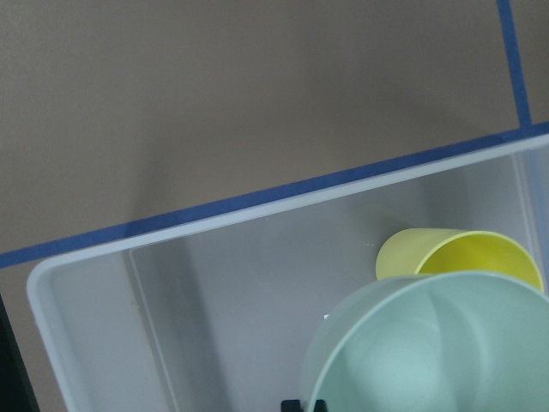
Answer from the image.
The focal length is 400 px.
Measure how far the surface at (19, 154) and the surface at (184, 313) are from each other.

15.3cm

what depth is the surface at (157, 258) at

27.7cm

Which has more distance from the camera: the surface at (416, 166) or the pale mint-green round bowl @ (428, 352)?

The surface at (416, 166)

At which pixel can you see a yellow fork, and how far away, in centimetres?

No yellow fork in view

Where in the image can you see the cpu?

Not found

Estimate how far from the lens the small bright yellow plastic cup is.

27.4cm

